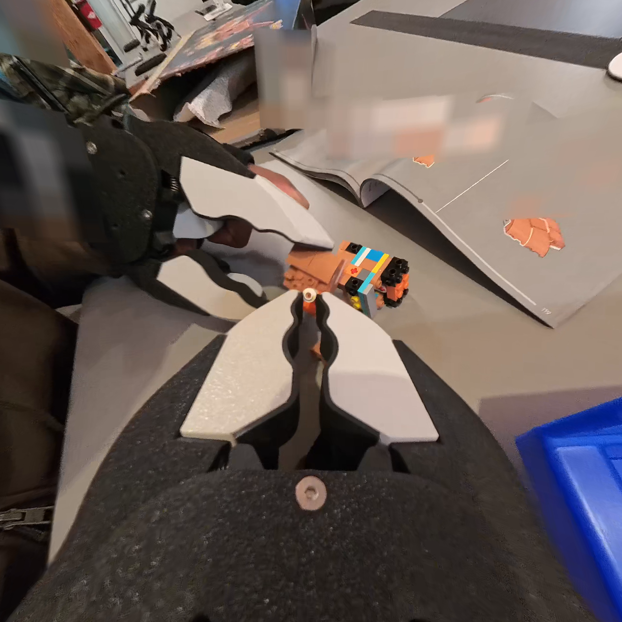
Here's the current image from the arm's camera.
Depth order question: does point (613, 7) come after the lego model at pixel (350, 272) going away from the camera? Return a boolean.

True

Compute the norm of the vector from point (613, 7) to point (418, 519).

52.4 centimeters

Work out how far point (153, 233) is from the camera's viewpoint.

15.6 centimeters

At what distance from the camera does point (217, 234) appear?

19.7 centimeters

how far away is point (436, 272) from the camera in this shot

18.6 centimeters

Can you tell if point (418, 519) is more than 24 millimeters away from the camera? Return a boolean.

True

